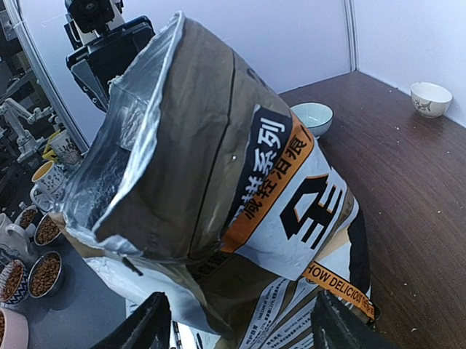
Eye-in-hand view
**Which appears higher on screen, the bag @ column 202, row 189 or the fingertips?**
The bag @ column 202, row 189.

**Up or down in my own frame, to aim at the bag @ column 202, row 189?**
Up.

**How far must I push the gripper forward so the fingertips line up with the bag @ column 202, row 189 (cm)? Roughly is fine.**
2 cm.

